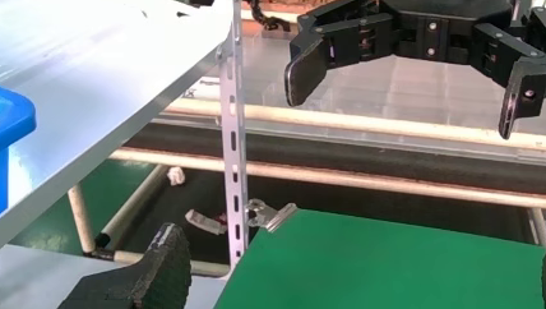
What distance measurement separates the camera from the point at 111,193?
2356 mm

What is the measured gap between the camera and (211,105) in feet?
3.86

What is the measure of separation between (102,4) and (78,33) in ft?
0.27

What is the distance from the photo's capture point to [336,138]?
1146 millimetres

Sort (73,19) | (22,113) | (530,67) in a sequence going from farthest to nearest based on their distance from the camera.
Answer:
1. (73,19)
2. (22,113)
3. (530,67)

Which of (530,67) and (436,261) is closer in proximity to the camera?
(530,67)

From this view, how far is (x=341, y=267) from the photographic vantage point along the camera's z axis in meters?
0.75

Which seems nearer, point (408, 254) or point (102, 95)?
point (102, 95)

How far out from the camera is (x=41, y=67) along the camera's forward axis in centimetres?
53.9

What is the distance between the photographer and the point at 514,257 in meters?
0.76

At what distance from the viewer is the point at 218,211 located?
1.67 meters

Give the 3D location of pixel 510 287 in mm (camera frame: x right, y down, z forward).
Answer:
(320, 178, 702)

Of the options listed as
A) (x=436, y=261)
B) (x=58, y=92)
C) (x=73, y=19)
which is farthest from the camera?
(x=436, y=261)

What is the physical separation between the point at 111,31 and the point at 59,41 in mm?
57

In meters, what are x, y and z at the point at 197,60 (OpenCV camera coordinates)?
(-0.073, -0.091, 0.577)

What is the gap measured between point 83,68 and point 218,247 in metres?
1.05

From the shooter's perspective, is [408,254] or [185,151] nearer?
[408,254]

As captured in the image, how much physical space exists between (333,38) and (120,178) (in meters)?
2.25

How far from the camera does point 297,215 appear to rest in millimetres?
864

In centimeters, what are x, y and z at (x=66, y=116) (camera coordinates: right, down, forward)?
(-16.1, -2.8, 46.7)

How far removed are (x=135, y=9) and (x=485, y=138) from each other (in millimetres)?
671

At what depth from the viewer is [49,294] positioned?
0.92 m

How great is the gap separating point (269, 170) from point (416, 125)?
12.42 inches
